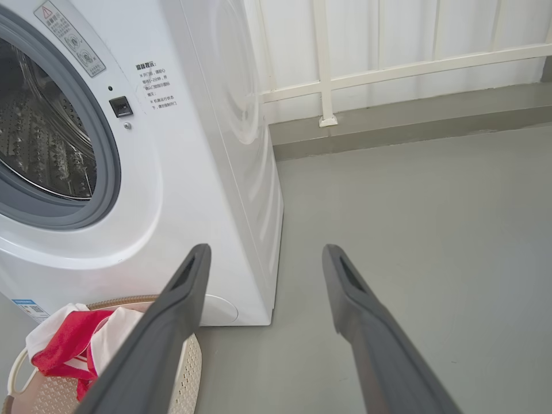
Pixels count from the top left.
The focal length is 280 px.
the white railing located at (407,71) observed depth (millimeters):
1075
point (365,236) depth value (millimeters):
723
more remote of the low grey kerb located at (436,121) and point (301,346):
low grey kerb located at (436,121)
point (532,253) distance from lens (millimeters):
585
